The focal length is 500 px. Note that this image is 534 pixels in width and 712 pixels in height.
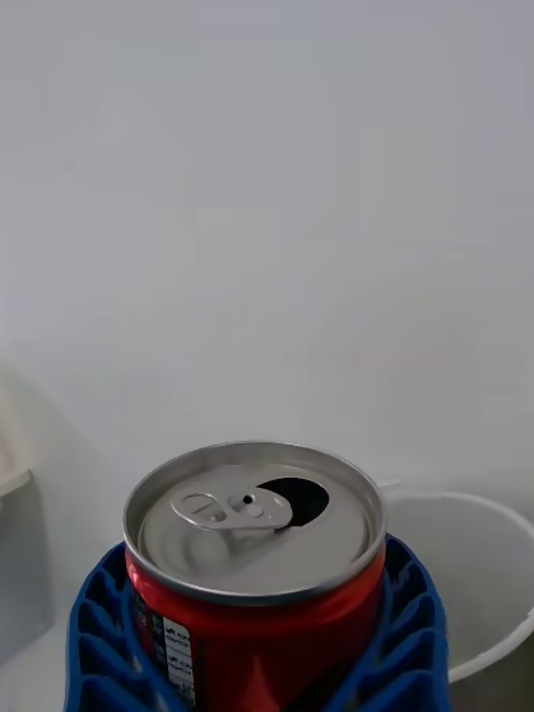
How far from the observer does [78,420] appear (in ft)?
2.332

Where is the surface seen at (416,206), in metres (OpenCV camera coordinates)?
(0.109, -0.109, 0.371)

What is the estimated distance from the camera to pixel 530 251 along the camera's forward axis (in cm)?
33.8

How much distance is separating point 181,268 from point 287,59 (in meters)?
0.215

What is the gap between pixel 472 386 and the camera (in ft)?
1.270

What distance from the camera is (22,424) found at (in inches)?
31.48

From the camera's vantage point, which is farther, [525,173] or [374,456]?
[374,456]

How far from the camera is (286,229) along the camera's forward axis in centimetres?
43.7

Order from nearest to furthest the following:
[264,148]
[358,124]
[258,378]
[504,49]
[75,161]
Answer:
[504,49] < [358,124] < [264,148] < [258,378] < [75,161]

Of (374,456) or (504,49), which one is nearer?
(504,49)

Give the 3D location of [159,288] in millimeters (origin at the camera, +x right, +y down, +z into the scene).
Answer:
(-116, -73, 542)

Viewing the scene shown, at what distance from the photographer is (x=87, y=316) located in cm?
62.7

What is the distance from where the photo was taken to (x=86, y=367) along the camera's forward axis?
663 mm

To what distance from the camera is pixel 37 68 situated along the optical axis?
1.813ft

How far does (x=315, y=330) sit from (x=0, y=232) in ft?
1.610

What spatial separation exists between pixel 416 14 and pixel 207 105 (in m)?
0.186

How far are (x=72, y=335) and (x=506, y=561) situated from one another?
1.818 feet

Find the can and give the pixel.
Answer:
[252, 575]
